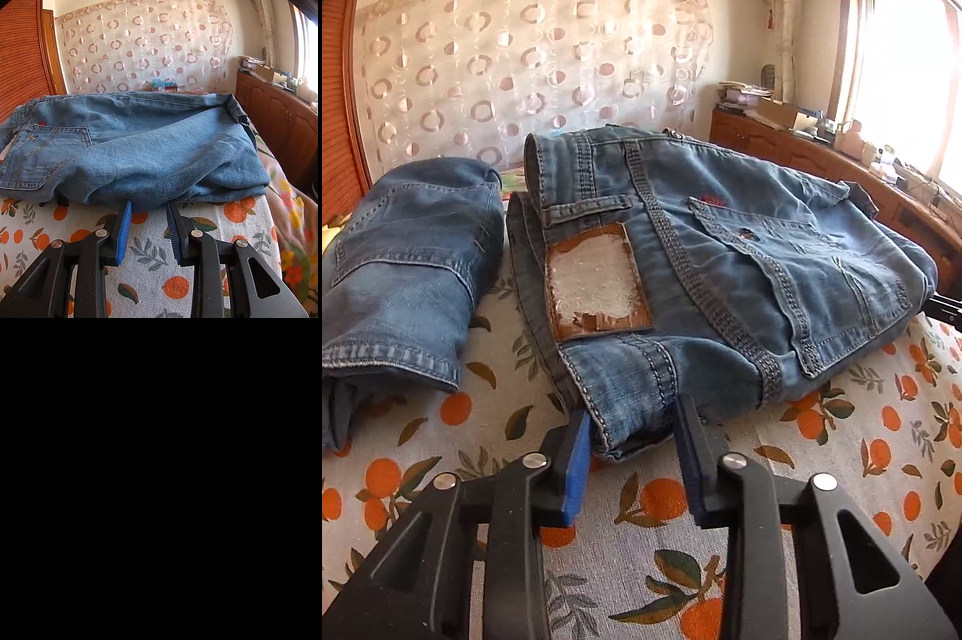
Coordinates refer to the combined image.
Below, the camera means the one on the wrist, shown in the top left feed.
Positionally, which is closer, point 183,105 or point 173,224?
point 173,224

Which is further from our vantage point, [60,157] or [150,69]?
[150,69]

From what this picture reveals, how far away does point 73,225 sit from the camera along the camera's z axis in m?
0.138

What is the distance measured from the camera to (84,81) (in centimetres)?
176.9

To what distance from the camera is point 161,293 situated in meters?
0.089

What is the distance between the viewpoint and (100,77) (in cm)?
174.7

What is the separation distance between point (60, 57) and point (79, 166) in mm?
2384

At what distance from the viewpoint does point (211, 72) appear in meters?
1.634

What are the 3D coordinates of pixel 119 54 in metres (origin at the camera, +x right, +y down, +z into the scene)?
(-0.464, -1.313, 1.562)

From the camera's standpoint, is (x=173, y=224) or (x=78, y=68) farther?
(x=78, y=68)

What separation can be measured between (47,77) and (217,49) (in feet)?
5.984

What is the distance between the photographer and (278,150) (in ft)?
3.494

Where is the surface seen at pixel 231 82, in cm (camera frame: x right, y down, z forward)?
(95.9, -101.2, 168.9)

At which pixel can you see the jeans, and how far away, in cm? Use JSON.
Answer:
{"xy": [150, 146], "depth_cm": 16.0}

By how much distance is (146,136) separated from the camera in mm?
169

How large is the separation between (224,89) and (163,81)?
0.805m

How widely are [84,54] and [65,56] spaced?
310 mm

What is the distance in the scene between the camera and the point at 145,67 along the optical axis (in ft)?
5.513

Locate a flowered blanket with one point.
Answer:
[296,220]
